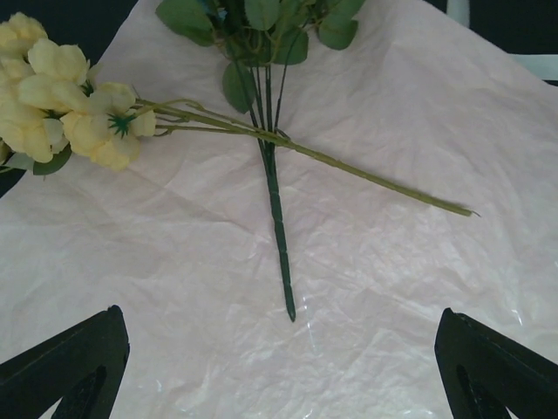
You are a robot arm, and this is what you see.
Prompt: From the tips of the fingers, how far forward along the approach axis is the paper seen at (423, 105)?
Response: Approximately 25.0cm.

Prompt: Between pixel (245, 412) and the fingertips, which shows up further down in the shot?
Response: In the shot, pixel (245, 412) appears further down.

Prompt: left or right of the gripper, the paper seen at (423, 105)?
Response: right

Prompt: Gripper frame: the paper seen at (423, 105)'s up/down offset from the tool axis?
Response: Roughly 2.6cm up.

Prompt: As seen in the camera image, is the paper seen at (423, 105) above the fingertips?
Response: Yes.

